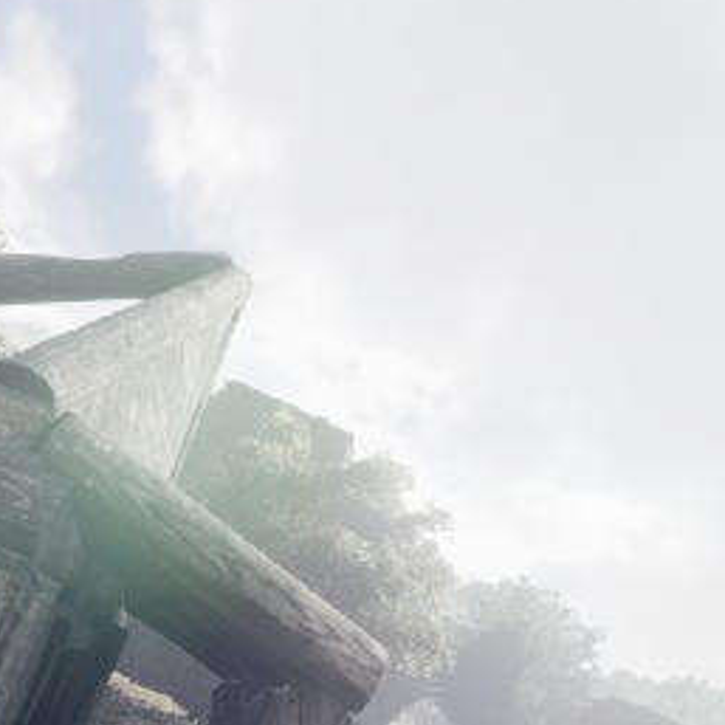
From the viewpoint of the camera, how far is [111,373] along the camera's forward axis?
685 centimetres

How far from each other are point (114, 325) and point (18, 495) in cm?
198

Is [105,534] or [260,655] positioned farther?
[260,655]

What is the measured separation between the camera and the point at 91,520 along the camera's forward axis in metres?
6.11

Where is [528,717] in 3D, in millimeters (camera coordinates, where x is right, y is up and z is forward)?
(6515, -14082, 33461)

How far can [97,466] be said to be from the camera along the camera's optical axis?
5813 mm

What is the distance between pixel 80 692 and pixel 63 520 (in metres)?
4.38

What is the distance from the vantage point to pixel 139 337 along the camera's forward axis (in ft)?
24.5

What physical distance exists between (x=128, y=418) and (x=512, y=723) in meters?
30.7

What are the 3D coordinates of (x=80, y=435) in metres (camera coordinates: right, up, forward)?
(-1.60, -0.50, 5.92)

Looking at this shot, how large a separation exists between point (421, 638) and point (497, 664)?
1951 centimetres

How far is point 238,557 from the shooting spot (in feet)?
19.0

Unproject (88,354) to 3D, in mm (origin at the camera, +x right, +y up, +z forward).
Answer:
(-1705, -22, 6629)

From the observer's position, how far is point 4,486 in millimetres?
5581

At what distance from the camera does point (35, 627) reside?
5.47 meters

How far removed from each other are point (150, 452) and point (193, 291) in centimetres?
227

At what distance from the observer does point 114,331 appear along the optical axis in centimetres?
718

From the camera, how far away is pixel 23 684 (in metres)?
7.80

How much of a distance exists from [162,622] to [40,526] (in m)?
6.23
